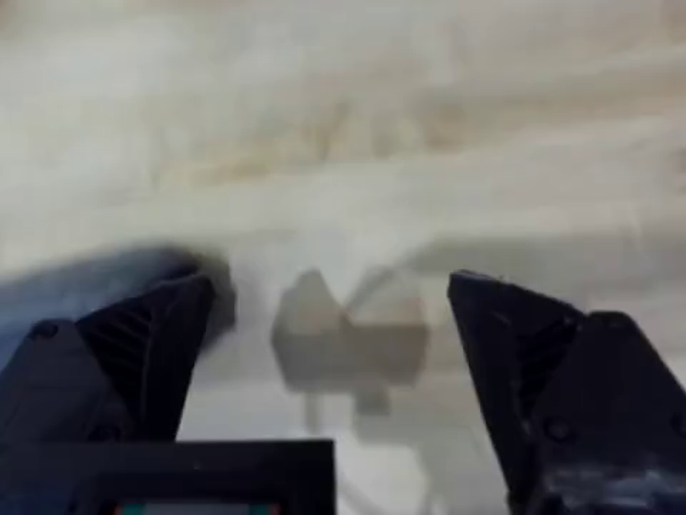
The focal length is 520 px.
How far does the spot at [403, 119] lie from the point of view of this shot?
33.3 cm
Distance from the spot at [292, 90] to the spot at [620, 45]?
20.5 cm
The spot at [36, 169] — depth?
36.7 cm
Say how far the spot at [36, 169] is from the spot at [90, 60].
8.8 cm
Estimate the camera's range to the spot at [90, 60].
37.2 cm
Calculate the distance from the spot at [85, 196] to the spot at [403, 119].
22.5 cm
